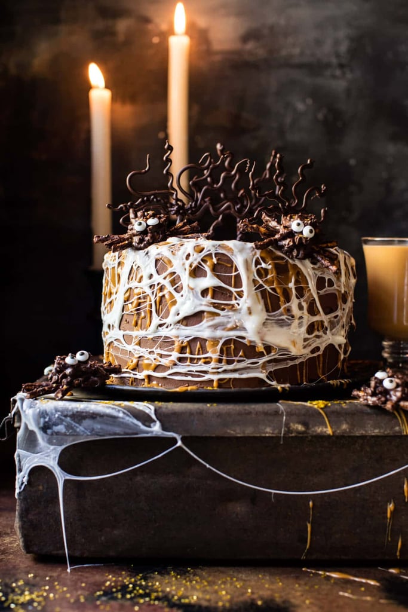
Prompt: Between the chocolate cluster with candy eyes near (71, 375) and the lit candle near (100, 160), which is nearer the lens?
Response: The chocolate cluster with candy eyes.

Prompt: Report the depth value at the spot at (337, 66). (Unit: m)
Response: 1.128 m.

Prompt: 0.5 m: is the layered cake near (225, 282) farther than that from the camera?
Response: Yes.

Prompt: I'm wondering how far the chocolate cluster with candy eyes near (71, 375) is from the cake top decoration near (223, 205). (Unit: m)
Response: 0.200 m.

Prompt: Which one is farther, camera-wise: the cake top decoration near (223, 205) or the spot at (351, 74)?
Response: The spot at (351, 74).

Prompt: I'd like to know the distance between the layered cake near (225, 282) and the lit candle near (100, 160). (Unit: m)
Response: 0.270 m.

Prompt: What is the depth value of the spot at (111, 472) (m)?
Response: 0.829 m.

